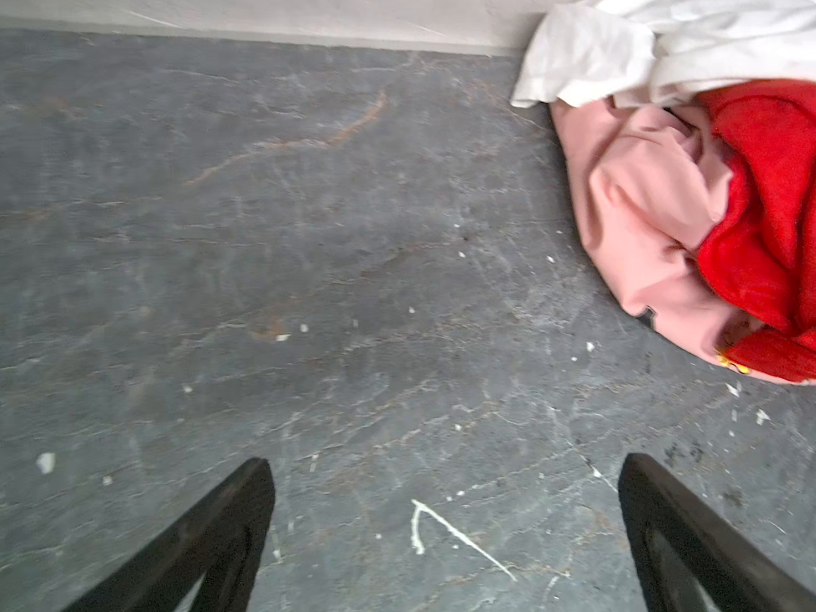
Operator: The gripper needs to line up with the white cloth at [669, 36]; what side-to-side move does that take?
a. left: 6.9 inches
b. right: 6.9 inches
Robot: b. right: 6.9 inches
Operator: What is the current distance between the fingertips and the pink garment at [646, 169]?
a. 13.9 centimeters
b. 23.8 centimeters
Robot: b. 23.8 centimeters
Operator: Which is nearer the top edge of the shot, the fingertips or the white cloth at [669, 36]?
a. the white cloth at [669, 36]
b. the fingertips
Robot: a. the white cloth at [669, 36]
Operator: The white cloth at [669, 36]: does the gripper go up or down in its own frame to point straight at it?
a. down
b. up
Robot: b. up
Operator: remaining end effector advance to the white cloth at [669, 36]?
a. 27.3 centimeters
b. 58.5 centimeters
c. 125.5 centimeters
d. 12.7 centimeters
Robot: a. 27.3 centimeters
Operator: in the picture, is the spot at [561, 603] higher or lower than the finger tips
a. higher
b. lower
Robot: b. lower
